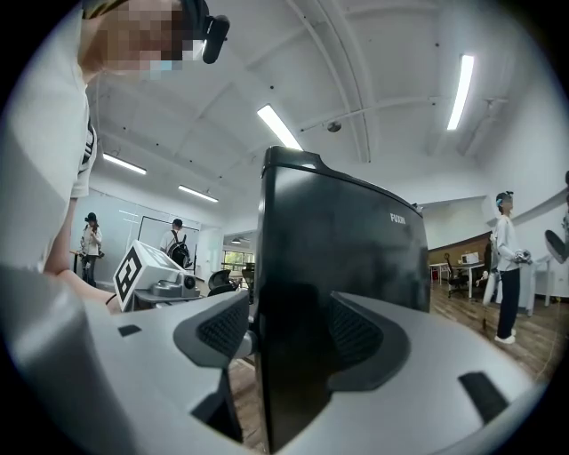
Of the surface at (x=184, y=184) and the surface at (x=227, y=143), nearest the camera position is the surface at (x=227, y=143).
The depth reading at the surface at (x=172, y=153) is 2.91 m.
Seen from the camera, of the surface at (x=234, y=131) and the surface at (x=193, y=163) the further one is the surface at (x=193, y=163).
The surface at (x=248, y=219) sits 4.69 m from the camera.
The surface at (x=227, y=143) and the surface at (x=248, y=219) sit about 2.58 m from each other.
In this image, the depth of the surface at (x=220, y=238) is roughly 5.07 m.
